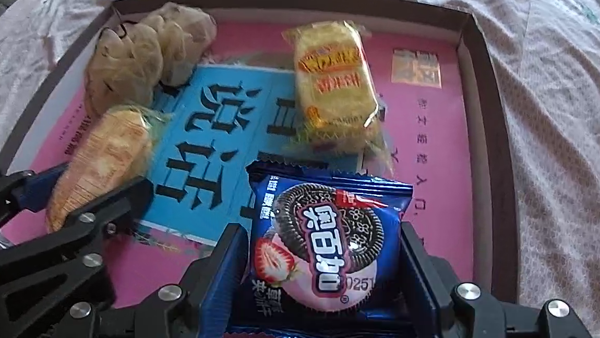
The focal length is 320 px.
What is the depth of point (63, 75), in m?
0.192
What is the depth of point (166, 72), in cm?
18.6
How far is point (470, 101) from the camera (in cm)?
17.6
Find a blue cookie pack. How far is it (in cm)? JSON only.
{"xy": [319, 282], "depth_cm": 9.4}
